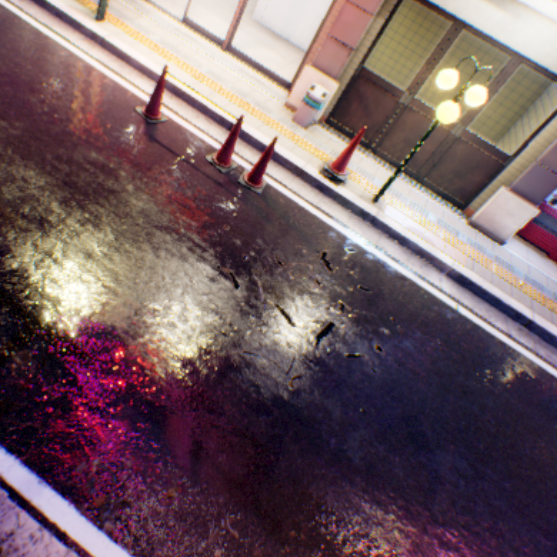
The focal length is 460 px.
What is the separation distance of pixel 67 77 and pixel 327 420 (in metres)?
6.02

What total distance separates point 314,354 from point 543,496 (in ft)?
9.27

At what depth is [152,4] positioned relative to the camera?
9.08 metres

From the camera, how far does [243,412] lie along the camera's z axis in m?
4.32

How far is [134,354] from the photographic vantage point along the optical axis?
414 centimetres

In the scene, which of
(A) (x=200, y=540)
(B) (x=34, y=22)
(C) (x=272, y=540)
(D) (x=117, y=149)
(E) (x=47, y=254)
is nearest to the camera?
(A) (x=200, y=540)

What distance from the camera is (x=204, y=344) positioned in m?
4.58

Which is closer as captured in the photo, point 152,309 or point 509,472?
point 152,309

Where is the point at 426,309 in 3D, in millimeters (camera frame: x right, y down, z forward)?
(2010, 391, 6724)

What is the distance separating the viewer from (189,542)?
136 inches

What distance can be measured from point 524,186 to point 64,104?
739 cm

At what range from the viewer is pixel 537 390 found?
666cm

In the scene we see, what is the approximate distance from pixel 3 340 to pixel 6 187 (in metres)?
1.92

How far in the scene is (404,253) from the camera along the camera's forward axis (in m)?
7.42

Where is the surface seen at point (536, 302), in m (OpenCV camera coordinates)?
(4.02, 0.32, 7.85)

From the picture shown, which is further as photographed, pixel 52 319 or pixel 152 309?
pixel 152 309

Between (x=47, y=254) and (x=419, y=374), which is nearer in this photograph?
(x=47, y=254)

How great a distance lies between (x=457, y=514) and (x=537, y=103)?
8341 mm

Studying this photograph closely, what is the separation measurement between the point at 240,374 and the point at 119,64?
5.85 meters

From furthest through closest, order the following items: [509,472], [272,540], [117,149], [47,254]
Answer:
[117,149] > [509,472] > [47,254] > [272,540]

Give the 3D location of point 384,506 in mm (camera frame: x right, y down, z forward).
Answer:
(914, 2017, 4423)

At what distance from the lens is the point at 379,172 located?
27.9 feet

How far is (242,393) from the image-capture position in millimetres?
4437
